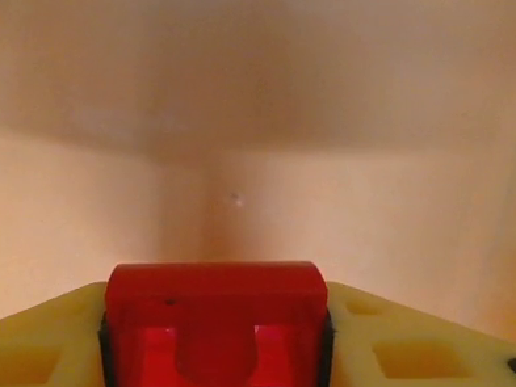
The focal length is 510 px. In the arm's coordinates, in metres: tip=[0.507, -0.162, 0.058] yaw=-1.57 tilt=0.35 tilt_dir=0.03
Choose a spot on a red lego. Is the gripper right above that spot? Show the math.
Red lego: pixel (217, 311)
Going straight down, the gripper lands at: (215, 308)
Gap right in the picture ≈ 0.000 m
Gap up in the picture ≈ 0.009 m
Picture right, in the arm's axes = (cos(yaw), sin(yaw)) = (cos(-1.57), sin(-1.57)) = (0.001, -1.000)
Picture up, in the arm's axes = (-sin(yaw), cos(yaw)) = (1.000, 0.001)
Move = gap right * picture right + gap up * picture up = 0.000 * (0.001, -1.000) + 0.009 * (1.000, 0.001) = (0.009, 0.000) m
New position = tip + move = (0.507, -0.162) + (0.009, 0.000) = (0.516, -0.162) m
Distance to move = sqrt(0.009^2 + 0.000^2) = 0.009 m
Lined up (within 0.02 m)? 0.009 < 0.02, so yes
